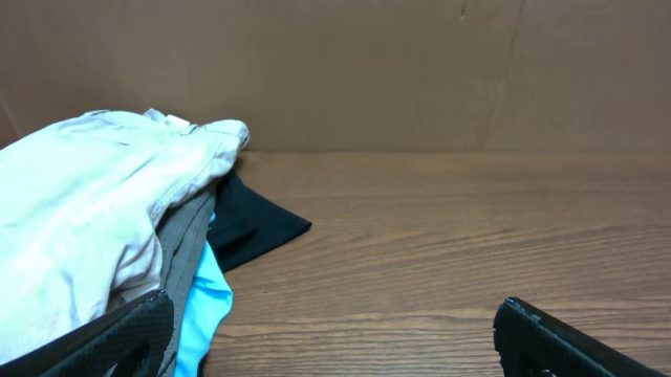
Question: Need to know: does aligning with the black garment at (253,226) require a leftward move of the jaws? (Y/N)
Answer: Y

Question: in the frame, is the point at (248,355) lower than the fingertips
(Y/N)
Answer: Y

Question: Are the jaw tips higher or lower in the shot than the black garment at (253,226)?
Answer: lower

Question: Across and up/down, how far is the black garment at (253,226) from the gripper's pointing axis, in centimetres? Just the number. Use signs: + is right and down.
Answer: (-9.8, 14.2)

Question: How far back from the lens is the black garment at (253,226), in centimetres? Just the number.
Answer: 39.9

